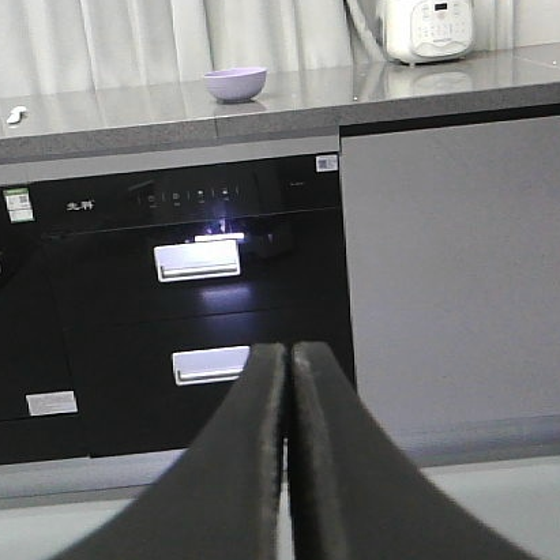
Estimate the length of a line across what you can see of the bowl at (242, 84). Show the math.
Actual span: about 11.6 cm
Opposite edges: (206, 84), (263, 84)
Span in the image = 263 - 206 = 57 px
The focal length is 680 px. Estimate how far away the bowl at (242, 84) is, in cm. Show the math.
Depth = focal length * actual span / span in the image = 680 * 11.6 / 57 = 138.4 cm
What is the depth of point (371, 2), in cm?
182.7
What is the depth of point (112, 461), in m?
1.516
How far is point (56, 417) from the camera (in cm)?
146.7
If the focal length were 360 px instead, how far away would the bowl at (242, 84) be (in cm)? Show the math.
Depth = focal length * actual span / span in the image = 360 * 11.6 / 57 = 73.3 cm
